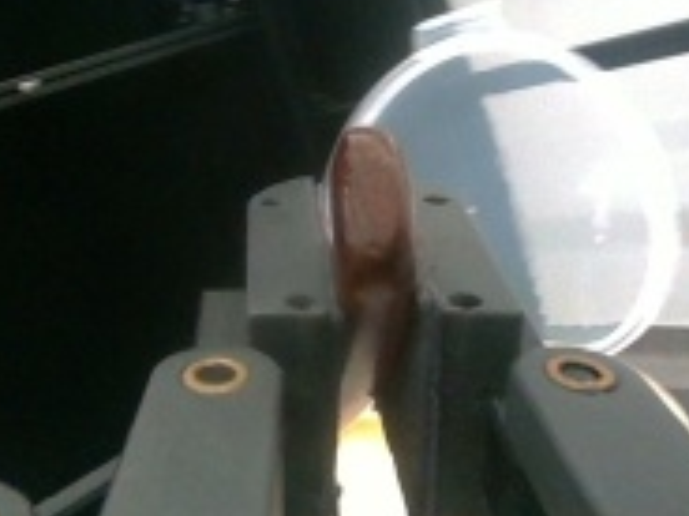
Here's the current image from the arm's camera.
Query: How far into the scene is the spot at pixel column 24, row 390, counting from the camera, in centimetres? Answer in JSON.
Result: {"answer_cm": 125.2}
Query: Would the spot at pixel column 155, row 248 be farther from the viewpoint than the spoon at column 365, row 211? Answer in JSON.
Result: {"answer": true}
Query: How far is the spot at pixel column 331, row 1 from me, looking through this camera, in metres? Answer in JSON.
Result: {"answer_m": 1.571}
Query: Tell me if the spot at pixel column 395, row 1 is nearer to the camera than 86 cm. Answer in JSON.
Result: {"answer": false}
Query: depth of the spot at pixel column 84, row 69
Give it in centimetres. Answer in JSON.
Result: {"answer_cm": 129.3}
